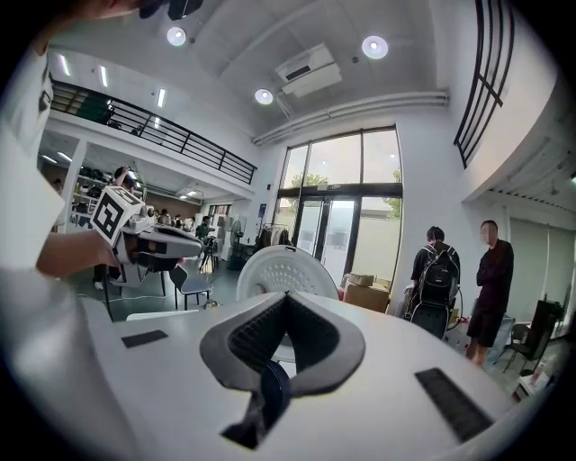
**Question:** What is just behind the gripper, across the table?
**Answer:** A white chair with a perforated back.

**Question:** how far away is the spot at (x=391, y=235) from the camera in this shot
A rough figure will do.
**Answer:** About 8 ft

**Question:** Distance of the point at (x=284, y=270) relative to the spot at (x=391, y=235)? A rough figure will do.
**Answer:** About 10 ft

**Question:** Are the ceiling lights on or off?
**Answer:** The ceiling lights are on.

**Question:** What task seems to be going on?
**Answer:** Someone seems to be using handheld grippers at a white table, but the exact task isn't clear.

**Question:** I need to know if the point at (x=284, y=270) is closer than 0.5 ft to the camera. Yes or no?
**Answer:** No

